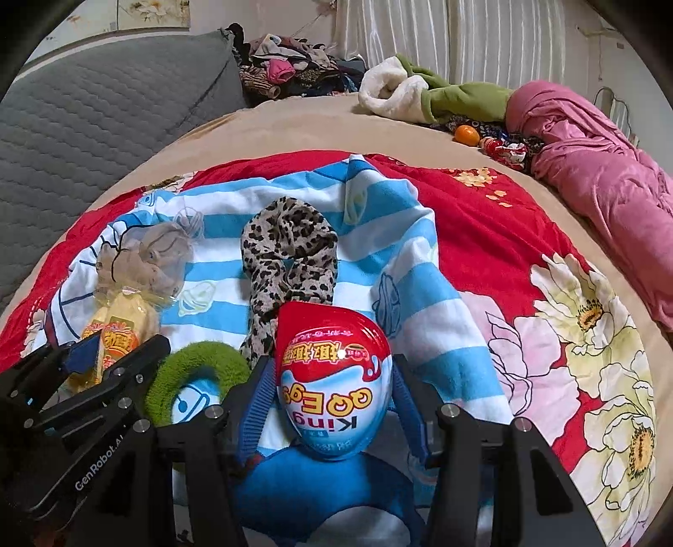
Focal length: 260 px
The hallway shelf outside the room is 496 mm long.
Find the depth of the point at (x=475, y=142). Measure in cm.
About 48.8 centimetres.
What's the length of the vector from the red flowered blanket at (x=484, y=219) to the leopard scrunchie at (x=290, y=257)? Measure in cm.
About 16.8 centimetres.
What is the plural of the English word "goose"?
The plural of "goose" is "geese".
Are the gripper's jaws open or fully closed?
Open, not fully closed
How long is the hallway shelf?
496 mm
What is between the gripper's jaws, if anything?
A red and white egg-shaped package
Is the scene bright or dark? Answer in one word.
Bright
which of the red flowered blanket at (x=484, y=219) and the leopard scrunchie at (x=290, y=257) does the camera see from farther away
The red flowered blanket.
